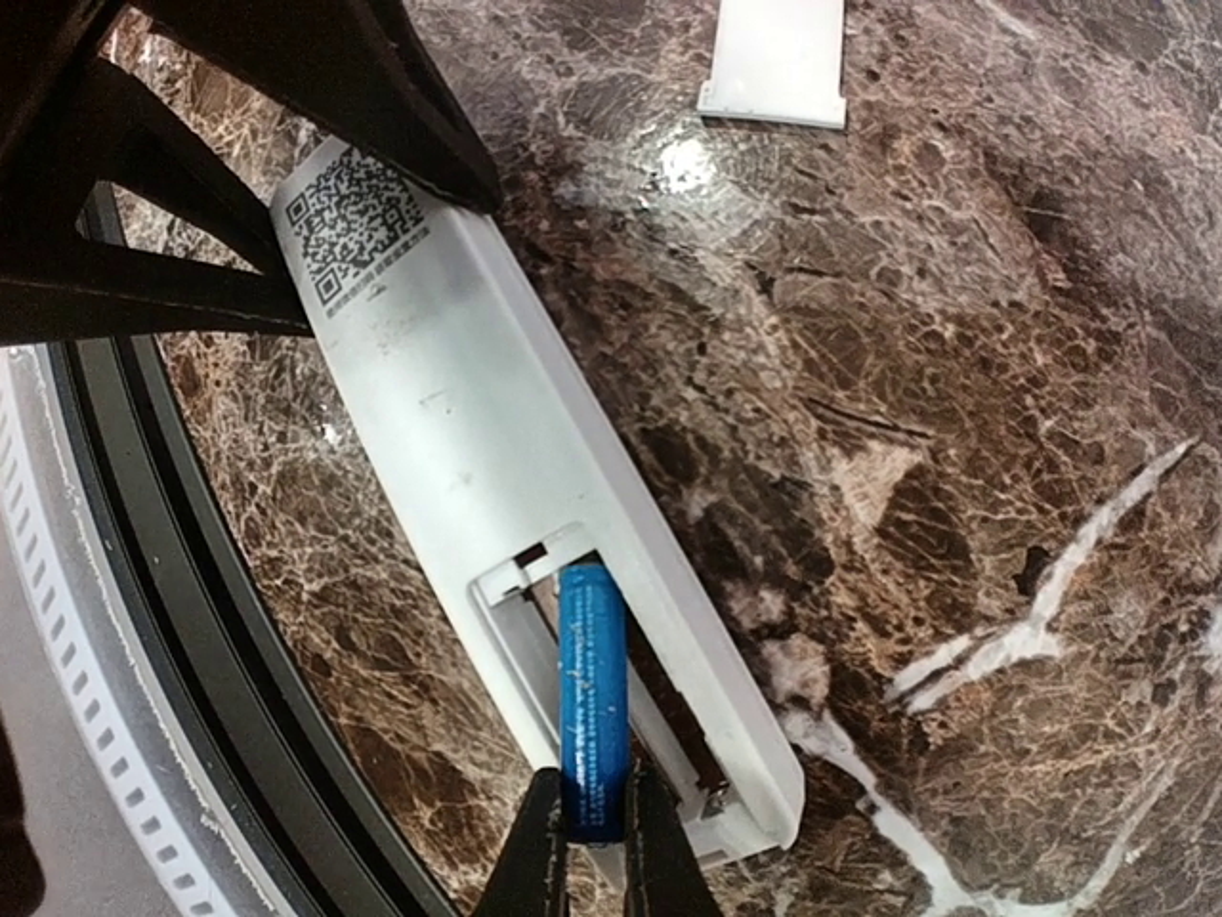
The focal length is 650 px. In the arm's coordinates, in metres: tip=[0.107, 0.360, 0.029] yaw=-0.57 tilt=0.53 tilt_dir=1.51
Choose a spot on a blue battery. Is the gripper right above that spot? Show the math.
Blue battery: at (594, 690)
Spot straight below the gripper: (595, 792)
Gap right in the picture ≈ 0.001 m
Gap up in the picture ≈ 0.019 m
Picture right, in the arm's axes = (cos(yaw), sin(yaw)) = (cos(-0.57), sin(-0.57)) = (0.842, -0.540)
Picture up, in the arm's axes = (-sin(yaw), cos(yaw)) = (0.540, 0.842)
Move = gap right · picture right + gap up · picture up = 0.001 · (0.842, -0.540) + 0.019 · (0.540, 0.842) = (0.011, 0.015) m
Goal = tip + move = (0.107, 0.360) + (0.011, 0.015) = (0.118, 0.375) m
Length of the move = √(0.011² + 0.015²) = 0.019 m
Lined up (within 0.02 m)? 0.019 < 0.02, so yes
